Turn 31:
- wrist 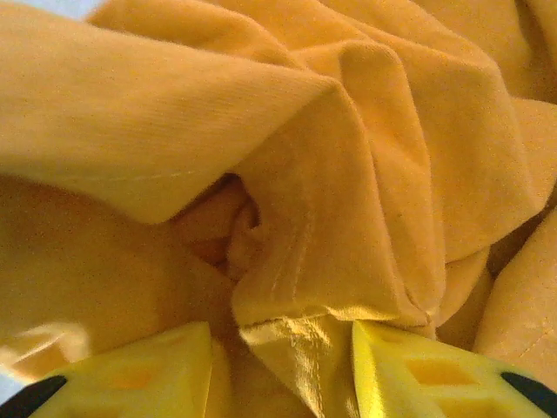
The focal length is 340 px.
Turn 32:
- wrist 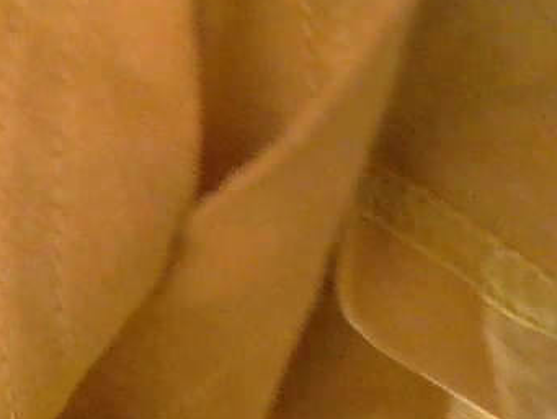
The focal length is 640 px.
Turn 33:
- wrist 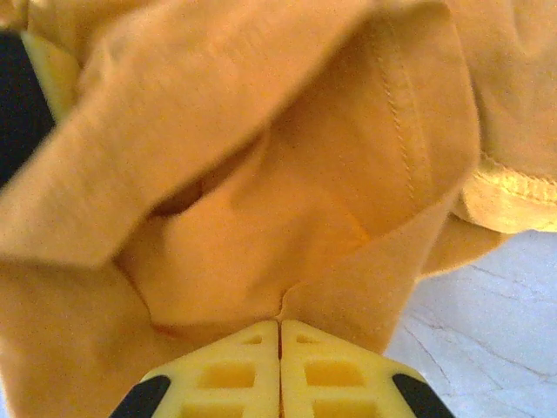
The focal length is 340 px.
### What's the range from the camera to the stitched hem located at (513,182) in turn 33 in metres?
Estimated at 0.096 m.

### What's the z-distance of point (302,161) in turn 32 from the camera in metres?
Estimated at 0.079 m.

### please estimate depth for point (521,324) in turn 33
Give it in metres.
It's roughly 0.115 m from the lens.

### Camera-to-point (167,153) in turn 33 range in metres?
Approximately 0.085 m.

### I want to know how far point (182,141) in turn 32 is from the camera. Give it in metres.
Somewhere near 0.079 m.

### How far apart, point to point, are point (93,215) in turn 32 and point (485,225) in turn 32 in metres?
About 0.050 m, straight-line.

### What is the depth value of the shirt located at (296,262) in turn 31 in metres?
Roughly 0.079 m from the viewpoint.

